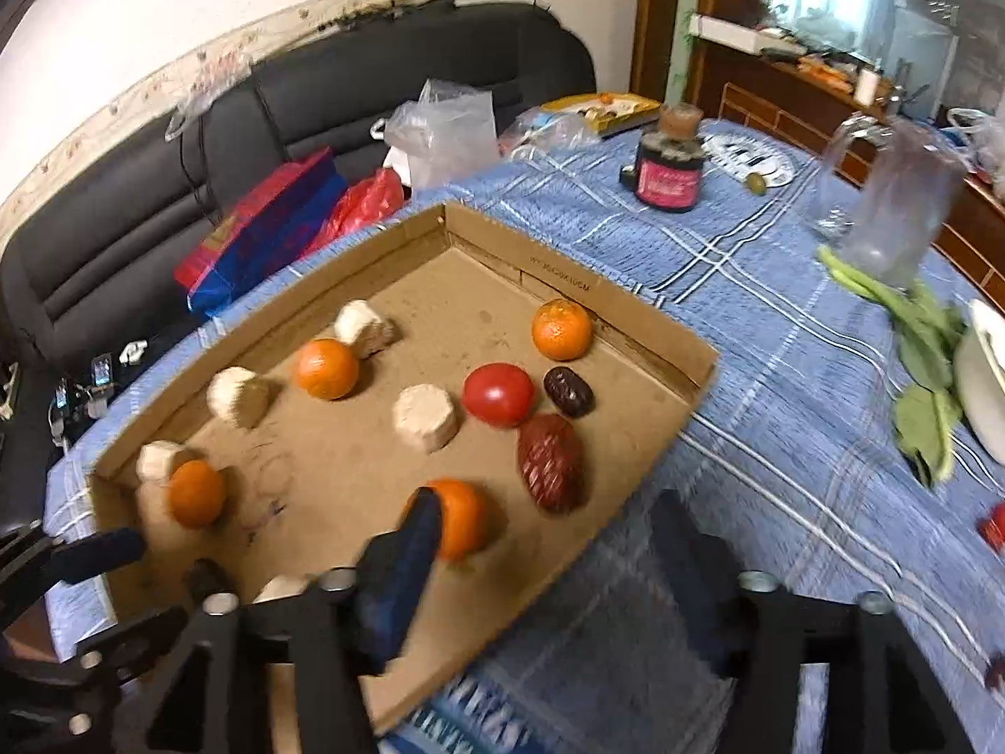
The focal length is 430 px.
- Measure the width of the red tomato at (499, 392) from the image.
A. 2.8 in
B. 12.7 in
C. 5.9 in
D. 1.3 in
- D. 1.3 in
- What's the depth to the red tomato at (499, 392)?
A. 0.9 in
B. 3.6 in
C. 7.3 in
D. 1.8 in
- C. 7.3 in
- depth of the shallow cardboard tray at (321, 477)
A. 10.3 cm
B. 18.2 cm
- B. 18.2 cm
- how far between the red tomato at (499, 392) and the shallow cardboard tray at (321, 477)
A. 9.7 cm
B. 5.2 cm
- A. 9.7 cm
